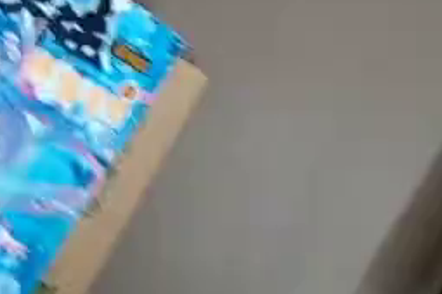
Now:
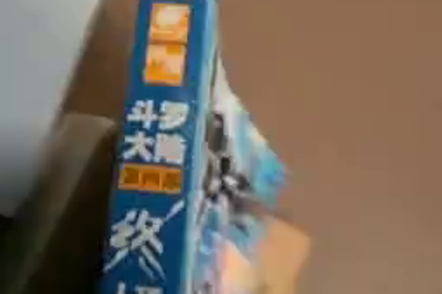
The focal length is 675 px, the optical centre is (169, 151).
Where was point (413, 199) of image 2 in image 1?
[375, 69]
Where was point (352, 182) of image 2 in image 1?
[286, 35]
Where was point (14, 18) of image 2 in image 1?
out of view
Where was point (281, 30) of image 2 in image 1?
out of view
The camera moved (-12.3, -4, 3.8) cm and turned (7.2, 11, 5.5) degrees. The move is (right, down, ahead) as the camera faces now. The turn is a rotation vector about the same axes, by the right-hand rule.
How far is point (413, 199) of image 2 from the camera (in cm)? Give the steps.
In image 1: (375, 69)
Lens distortion: small
Without the rotation = (375, 69) rotated by (-7.2, -11, -5.5) degrees = (234, 143)
Parallax in x = 234 - 413 = -179 px
Pixels from centre = 234 - 169 = 65 px
Depth = (focal length × move right - pixels from centre × move ahead) / parallax = (675 × (-12.3) - 65 × 3.8) / (-179) = (-8302.5 - 247) / (-179) = -8549.5 / (-179) = 47.8 cm
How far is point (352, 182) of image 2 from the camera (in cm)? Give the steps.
In image 1: (286, 35)
Lens distortion: small
Without the rotation = (286, 35) rotated by (-7.2, -11, -5.5) degrees = (147, 118)
Parallax in x = 147 - 352 = -205 px
Pixels from centre = 147 - 169 = -22 px
Depth = (focal length × move right - pixels from centre × move ahead) / parallax = (675 × (-12.3) - (-22) × 3.8) / (-205) = (-8302.5 - (-83.6)) / (-205) = -8218.9 / (-205) = 40.1 cm
